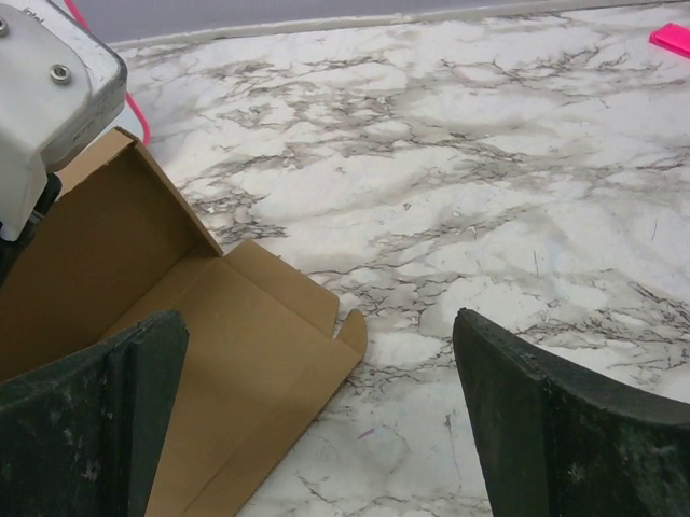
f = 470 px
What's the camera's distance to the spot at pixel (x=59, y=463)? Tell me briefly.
8.1 centimeters, roughly.
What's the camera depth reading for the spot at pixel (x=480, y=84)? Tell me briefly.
Depth: 46.2 centimeters.
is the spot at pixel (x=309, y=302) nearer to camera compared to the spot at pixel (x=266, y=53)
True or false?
True.
